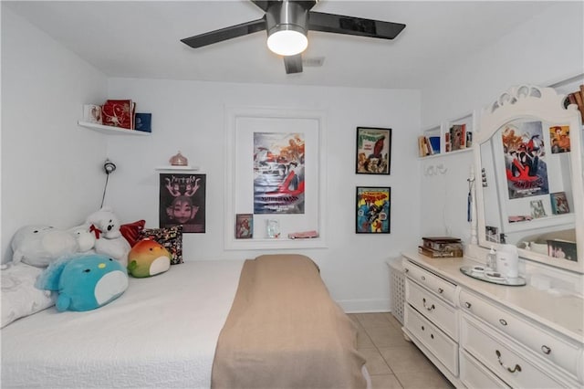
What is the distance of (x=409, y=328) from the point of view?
2.39 meters

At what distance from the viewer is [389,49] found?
2207 mm

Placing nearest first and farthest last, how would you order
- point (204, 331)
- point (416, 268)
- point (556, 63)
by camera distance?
point (204, 331) → point (556, 63) → point (416, 268)

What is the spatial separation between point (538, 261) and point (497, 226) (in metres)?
0.37

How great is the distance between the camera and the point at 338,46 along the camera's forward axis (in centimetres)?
216

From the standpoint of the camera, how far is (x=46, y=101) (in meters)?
2.01

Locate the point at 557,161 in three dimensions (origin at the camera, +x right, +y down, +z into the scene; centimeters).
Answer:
(151, -19, 157)

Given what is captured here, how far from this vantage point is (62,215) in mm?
2199

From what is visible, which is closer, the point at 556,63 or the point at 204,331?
the point at 204,331

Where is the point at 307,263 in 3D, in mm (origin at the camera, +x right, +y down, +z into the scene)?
(134, 614, 2463)

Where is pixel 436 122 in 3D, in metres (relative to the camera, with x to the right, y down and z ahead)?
(1.46, -0.72, 2.79)

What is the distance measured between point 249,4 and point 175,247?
2.07 metres

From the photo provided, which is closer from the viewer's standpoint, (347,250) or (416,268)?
(416,268)

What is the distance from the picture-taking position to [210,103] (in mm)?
2885

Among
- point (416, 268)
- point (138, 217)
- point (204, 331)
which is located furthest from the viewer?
point (138, 217)

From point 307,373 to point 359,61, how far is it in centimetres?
234

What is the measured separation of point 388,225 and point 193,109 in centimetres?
242

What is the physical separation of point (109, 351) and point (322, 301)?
106cm

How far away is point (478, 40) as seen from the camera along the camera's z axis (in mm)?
2049

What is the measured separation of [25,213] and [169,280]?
103cm

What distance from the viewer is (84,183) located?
8.10ft

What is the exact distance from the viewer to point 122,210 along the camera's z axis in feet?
9.18

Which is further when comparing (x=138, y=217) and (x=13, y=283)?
(x=138, y=217)
